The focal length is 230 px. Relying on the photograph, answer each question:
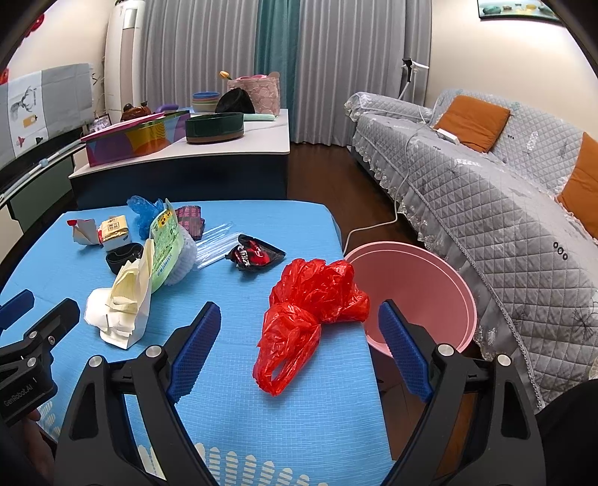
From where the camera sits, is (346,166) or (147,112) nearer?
(147,112)

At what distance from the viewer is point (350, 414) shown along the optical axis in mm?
155

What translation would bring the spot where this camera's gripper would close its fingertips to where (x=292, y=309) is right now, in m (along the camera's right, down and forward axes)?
(-0.006, 0.018, 0.060)

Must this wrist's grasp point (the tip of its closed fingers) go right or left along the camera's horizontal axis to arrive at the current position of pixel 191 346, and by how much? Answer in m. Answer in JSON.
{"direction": "left", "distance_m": 0.043}

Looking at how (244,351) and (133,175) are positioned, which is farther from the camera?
(133,175)

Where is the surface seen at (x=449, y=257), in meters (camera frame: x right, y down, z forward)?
(0.478, 0.039, 0.613)

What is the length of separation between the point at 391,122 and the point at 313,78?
1.05 m

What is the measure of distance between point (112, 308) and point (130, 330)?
38 millimetres

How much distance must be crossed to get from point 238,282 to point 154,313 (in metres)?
0.11

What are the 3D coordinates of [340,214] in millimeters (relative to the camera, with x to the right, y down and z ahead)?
(195, -145, 1060)

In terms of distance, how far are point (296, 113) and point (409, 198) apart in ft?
5.11

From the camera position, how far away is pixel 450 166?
0.59 meters

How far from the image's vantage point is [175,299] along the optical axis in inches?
9.50

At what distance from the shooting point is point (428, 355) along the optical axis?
0.07 metres

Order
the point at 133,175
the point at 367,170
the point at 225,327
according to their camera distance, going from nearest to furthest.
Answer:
the point at 225,327 < the point at 133,175 < the point at 367,170

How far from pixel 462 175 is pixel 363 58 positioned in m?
1.88

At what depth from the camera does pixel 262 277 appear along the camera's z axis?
0.28 m

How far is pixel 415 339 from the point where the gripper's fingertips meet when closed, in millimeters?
69

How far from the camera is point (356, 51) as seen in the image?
5.012 feet

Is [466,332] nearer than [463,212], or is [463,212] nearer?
[466,332]

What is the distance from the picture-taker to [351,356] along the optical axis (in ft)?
0.66

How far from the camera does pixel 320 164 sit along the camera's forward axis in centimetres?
163.8

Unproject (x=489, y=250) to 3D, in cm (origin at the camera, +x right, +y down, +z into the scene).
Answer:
(49.2, 1.4, 43.9)

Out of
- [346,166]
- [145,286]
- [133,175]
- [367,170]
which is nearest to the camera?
[145,286]

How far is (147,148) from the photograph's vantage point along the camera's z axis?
38.7 cm

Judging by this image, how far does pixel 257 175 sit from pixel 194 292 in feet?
0.82

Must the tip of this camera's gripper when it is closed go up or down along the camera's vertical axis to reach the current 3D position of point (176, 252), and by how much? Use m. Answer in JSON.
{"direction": "up", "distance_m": 0.029}
